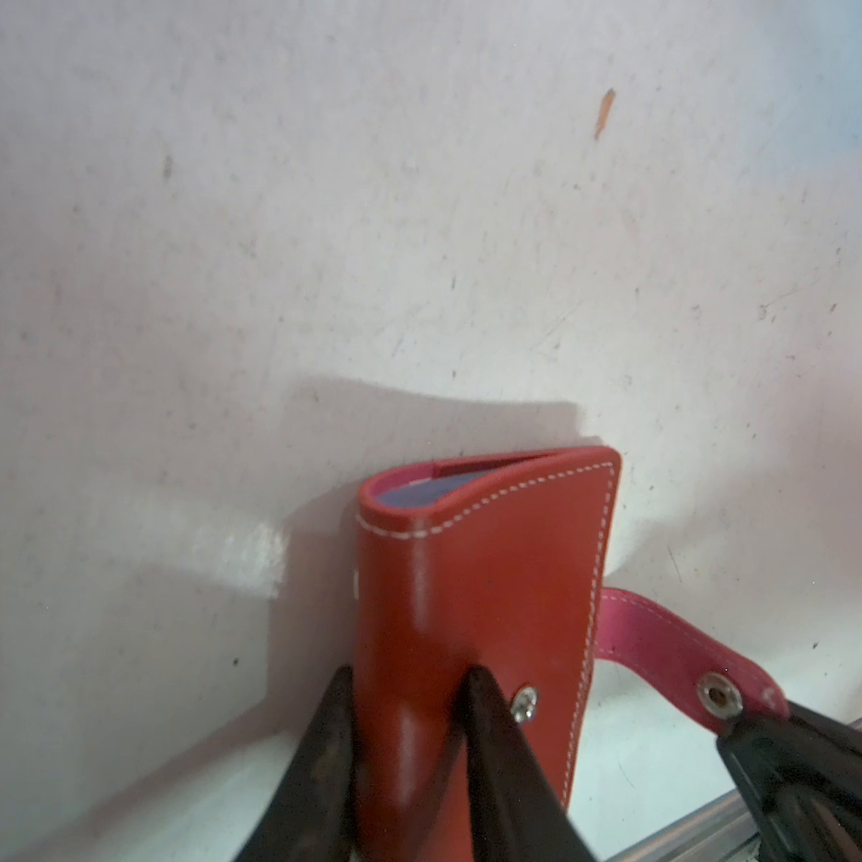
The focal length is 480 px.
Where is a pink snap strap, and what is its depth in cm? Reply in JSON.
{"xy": [664, 641], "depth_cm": 12.7}
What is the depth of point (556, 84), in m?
0.09
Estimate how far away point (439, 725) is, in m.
0.09
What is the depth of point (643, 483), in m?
0.14
